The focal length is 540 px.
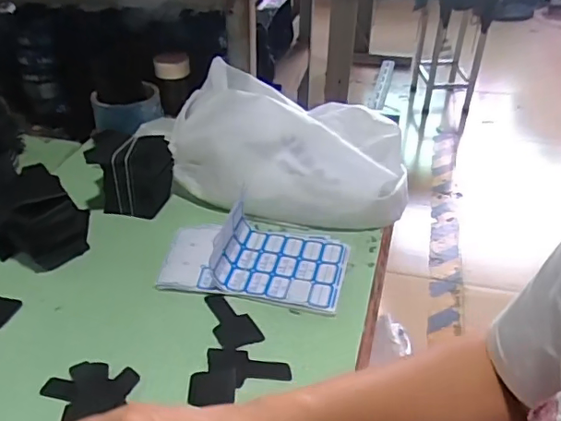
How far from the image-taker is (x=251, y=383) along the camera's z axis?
0.522m

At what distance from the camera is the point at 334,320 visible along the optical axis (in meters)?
0.592

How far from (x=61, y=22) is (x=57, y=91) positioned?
0.137 meters

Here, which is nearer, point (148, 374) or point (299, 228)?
point (148, 374)

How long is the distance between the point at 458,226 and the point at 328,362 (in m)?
1.529

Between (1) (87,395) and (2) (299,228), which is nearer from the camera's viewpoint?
(1) (87,395)

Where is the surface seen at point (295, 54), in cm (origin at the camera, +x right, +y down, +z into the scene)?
(3.5, -37.5, 132.6)

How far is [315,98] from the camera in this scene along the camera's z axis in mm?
2856

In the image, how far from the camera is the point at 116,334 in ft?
1.839

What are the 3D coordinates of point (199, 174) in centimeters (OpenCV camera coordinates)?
(-11.5, -5.1, 75.8)

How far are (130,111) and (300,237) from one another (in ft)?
1.105

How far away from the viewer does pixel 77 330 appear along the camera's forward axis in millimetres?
560

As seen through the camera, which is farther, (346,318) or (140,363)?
(346,318)

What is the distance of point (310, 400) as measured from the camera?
360mm

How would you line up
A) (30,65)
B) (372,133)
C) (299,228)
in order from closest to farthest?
(299,228)
(372,133)
(30,65)

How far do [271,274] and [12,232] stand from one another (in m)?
0.323

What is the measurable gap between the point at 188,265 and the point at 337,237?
0.197m

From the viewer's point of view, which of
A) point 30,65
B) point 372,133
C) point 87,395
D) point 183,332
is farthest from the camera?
point 30,65

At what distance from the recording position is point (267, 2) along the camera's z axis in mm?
1210

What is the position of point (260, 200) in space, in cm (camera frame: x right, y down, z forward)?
(-2.7, -1.3, 72.1)

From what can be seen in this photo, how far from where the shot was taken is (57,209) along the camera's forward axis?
623mm

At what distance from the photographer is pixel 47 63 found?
2.935 ft

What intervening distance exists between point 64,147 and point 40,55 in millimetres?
156
